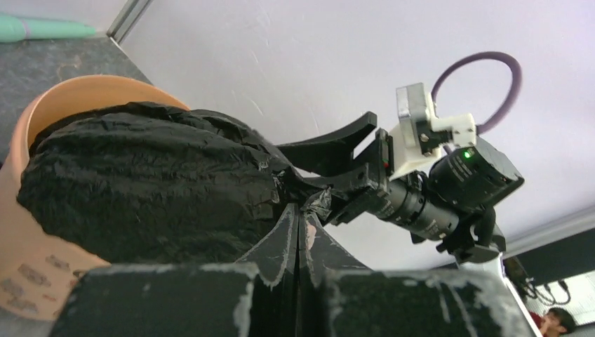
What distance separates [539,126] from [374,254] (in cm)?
50.8

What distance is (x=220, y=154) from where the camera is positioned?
27.4 cm

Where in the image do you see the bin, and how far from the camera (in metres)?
[38, 246], 0.257 metres

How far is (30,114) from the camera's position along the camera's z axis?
261 millimetres

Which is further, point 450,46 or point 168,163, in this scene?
point 450,46

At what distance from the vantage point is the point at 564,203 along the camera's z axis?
69.7 cm

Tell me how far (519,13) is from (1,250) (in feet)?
2.735

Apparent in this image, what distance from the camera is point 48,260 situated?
0.866 feet

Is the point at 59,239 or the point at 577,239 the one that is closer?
the point at 59,239

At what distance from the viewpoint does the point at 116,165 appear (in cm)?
25.8

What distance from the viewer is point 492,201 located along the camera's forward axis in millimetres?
300

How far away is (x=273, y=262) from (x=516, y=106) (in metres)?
0.739

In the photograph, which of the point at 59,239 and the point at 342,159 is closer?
the point at 59,239

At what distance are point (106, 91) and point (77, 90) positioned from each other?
31 mm

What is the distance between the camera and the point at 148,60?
2.542ft

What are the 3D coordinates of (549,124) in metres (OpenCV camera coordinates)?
(0.522, -0.095, 0.635)

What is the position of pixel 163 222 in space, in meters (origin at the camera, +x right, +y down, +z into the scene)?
(-0.112, 0.042, 0.241)

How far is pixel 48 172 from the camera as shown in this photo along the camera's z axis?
0.804 ft
